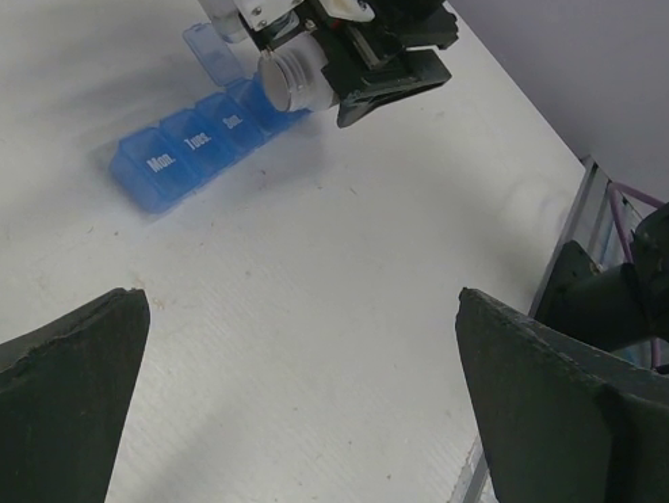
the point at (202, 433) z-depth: 23.5 cm.
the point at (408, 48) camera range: 25.4 cm.
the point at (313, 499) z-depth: 25.4 cm.
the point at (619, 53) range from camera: 62.1 cm.
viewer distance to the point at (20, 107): 24.7 cm.
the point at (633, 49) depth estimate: 61.3 cm.
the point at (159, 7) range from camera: 33.4 cm.
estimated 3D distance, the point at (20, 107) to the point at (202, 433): 17.9 cm.
